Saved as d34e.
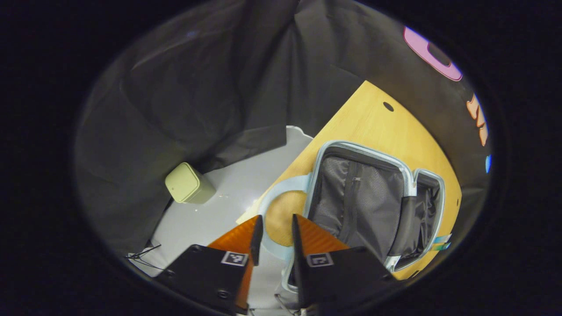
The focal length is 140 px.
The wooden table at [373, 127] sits 0.324m from the camera.
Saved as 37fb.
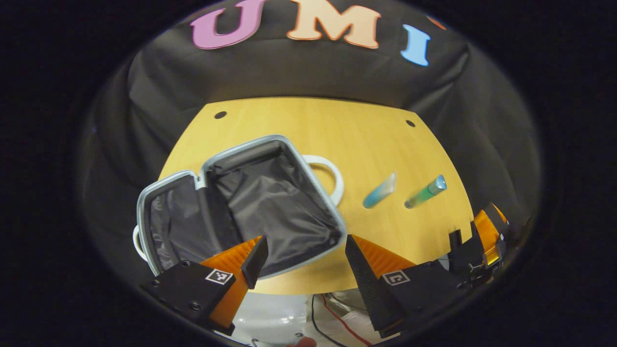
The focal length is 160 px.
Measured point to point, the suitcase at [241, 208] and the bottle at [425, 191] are 0.416m apart.
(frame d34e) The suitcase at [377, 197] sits 0.201m from the camera.
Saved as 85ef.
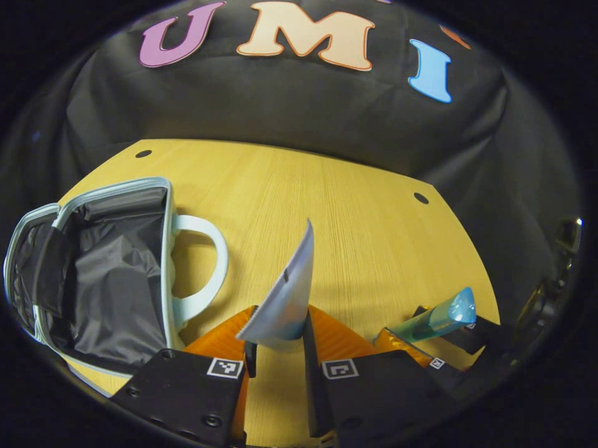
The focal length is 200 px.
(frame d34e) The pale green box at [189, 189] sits 0.549m from the camera.
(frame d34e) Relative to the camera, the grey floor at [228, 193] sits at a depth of 0.812m.
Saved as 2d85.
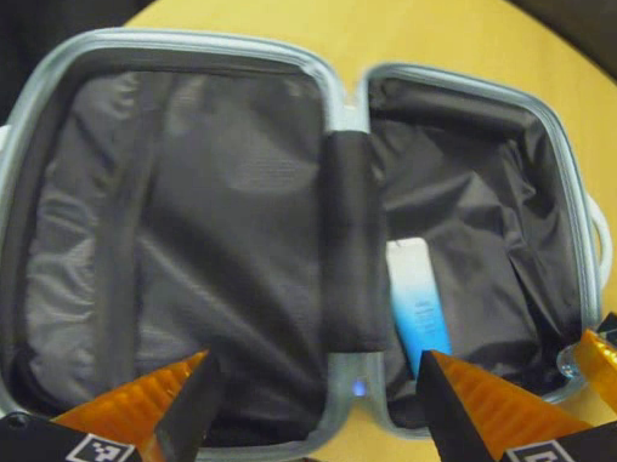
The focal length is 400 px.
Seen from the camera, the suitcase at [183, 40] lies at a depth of 0.237m.
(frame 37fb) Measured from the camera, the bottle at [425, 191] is 0.281m away.
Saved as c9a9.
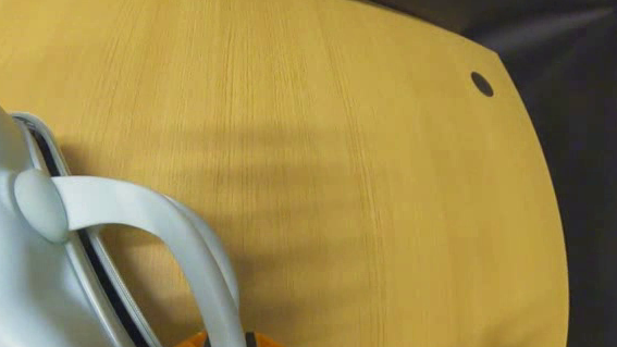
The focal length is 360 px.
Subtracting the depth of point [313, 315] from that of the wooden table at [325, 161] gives 0.064m.
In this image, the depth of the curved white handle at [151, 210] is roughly 0.129m.
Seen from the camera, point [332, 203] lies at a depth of 0.310m.
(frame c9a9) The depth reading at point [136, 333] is 0.142m.
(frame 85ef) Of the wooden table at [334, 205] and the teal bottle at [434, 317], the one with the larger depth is the wooden table.
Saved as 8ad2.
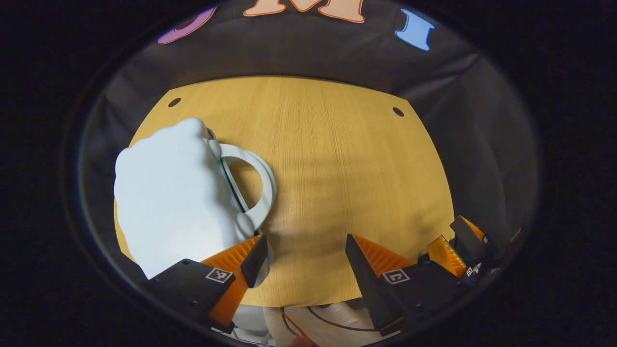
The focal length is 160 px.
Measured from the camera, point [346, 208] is 0.296m away.
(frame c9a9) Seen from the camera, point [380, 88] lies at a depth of 0.401m.
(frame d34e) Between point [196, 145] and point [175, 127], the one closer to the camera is point [175, 127].
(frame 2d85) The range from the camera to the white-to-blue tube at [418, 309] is 0.273m.
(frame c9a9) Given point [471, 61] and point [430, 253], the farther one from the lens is point [471, 61].
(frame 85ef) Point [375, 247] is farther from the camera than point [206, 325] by 0.141m.
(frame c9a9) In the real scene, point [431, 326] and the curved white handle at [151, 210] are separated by 0.301m, point to point.
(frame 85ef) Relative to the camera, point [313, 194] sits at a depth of 0.396m.
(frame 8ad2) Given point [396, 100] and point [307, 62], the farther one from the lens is point [396, 100].
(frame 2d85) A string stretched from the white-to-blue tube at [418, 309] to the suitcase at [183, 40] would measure 0.282m.
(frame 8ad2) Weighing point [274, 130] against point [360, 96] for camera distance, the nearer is point [274, 130].
